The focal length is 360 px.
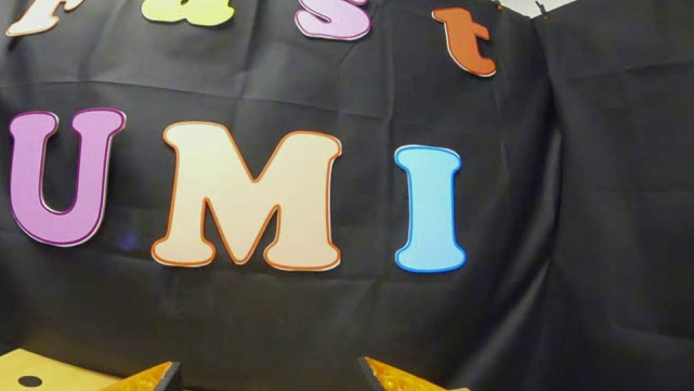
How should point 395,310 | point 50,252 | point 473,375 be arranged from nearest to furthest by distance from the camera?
point 50,252 → point 395,310 → point 473,375

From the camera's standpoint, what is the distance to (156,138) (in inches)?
23.35

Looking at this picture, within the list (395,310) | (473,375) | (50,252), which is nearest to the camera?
(50,252)

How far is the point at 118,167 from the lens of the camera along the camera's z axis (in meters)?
0.56

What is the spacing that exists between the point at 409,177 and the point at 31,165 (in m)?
0.83

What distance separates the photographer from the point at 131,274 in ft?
1.80

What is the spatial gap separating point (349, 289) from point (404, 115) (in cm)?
47.2

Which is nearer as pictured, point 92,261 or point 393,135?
point 92,261

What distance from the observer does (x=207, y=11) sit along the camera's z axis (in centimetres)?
69.4

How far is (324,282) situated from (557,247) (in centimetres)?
75.7

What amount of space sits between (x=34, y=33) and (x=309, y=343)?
1.10 meters

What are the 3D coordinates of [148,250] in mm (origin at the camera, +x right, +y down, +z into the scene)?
(-367, 117, 566)

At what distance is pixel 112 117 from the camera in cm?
54.5

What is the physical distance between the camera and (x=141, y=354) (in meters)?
0.54

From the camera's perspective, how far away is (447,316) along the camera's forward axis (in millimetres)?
769

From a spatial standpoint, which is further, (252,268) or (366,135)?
(366,135)

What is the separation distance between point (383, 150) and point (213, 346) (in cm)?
60.0

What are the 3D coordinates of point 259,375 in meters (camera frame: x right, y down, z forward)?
(-0.164, 0.423, 0.614)

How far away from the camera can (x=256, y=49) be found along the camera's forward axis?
721 millimetres

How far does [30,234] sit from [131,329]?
31.0 centimetres

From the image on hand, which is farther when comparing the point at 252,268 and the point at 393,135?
the point at 393,135

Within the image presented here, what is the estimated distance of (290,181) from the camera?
69.4cm

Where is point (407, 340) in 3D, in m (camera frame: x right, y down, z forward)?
(0.153, 0.368, 0.727)
